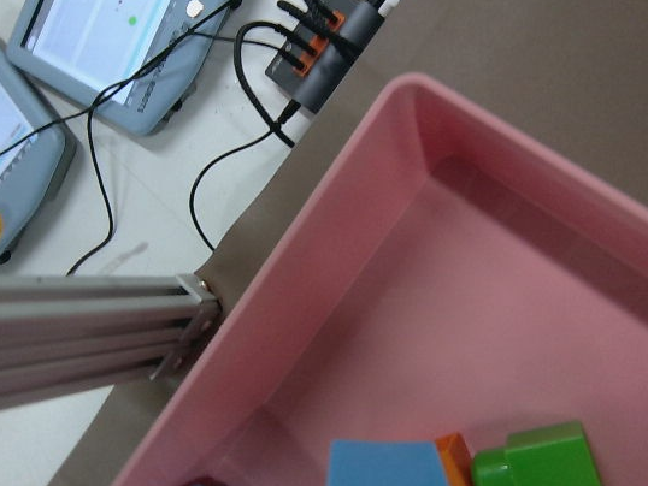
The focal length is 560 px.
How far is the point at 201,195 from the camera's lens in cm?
51.4

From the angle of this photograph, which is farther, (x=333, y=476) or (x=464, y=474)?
(x=464, y=474)

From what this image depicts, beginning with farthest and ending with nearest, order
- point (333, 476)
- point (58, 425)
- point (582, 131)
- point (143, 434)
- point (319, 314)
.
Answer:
1. point (58, 425)
2. point (143, 434)
3. point (319, 314)
4. point (582, 131)
5. point (333, 476)

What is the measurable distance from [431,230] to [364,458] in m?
0.199

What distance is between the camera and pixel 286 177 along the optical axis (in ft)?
1.190

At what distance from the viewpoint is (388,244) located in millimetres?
332

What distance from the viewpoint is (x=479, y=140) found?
0.828 feet

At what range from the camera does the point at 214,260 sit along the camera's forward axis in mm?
375

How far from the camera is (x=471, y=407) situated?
308mm

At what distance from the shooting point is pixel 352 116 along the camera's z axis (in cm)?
34.8

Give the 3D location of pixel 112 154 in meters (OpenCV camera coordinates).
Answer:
(-0.210, -0.088, 0.559)

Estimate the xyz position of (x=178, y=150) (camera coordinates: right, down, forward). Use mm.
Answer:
(-137, -87, 529)

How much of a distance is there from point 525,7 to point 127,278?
27.3 cm

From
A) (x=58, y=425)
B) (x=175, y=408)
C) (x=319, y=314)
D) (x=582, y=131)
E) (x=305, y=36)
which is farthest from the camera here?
(x=58, y=425)

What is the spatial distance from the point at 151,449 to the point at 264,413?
9.6 centimetres

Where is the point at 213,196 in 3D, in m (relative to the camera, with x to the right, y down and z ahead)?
(-0.100, -0.042, 0.509)

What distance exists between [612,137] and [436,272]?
0.387 ft

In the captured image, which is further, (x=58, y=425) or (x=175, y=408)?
(x=58, y=425)

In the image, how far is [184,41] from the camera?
0.494m

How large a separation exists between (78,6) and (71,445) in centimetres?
43.3

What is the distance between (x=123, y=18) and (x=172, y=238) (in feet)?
0.698

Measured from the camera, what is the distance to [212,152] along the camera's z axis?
51.4 centimetres
